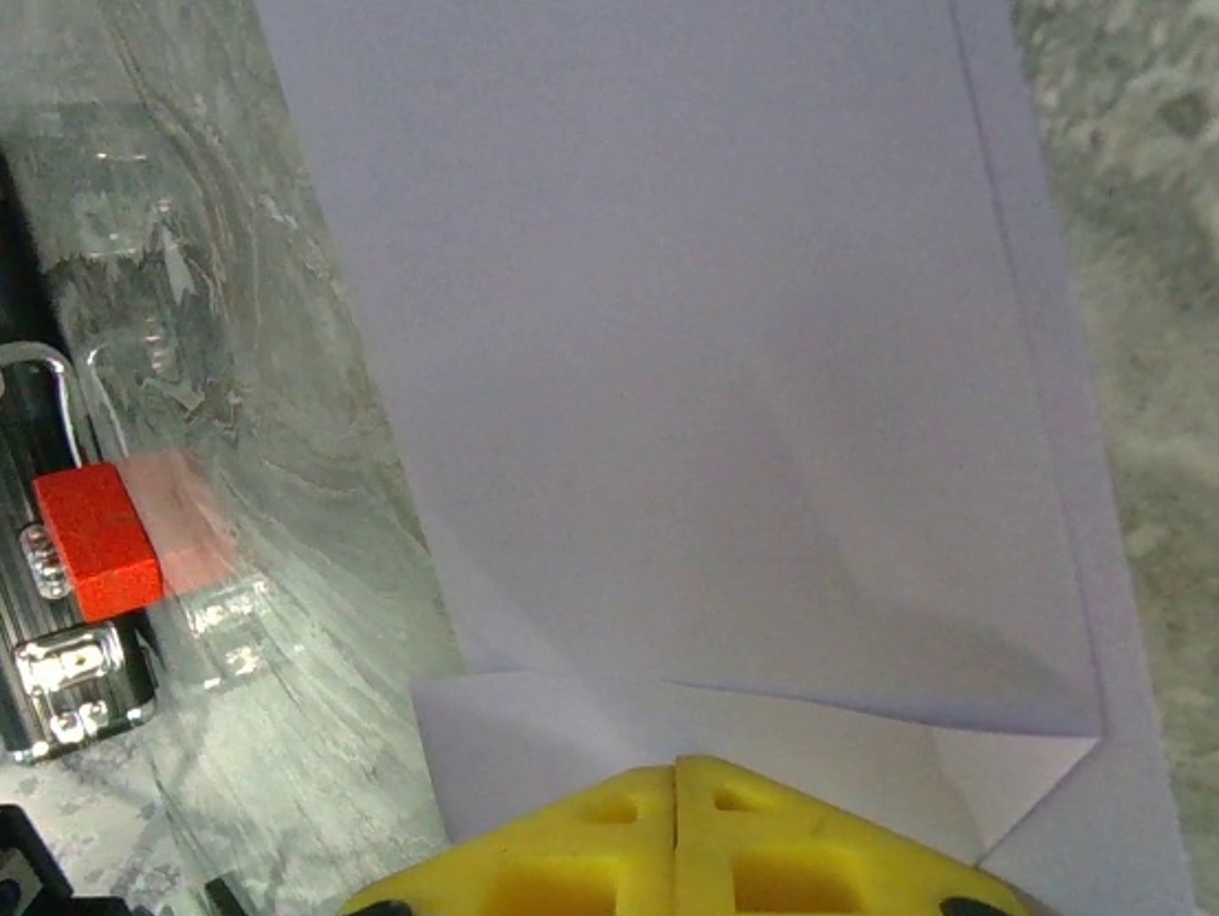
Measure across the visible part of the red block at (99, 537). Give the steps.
Physical size ≈ 6.6 cm
Edge pixels: (72, 470), (130, 611)
Apparent size = √((130 − 72)² + (611 − 470)²) = 152 px
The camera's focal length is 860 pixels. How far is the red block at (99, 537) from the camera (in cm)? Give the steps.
Depth = focal length × physical size ÷ apparent size = 860 × 6.6 ÷ 152 = 37.3 cm
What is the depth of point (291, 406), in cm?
16.6
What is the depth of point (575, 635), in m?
0.11
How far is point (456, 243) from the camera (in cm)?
10.3
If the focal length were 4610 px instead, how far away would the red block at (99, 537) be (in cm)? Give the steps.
Depth = focal length × physical size ÷ apparent size = 4610 × 6.6 ÷ 152 = 200.2 cm
